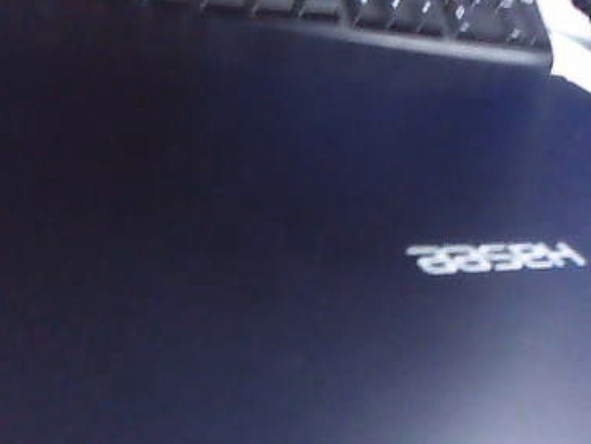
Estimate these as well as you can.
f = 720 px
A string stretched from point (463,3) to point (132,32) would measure 19.5 centimetres.
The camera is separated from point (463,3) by 38.0 centimetres.
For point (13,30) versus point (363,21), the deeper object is point (363,21).
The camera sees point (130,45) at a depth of 25.0 centimetres.
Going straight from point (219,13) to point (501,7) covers 17.2 centimetres.
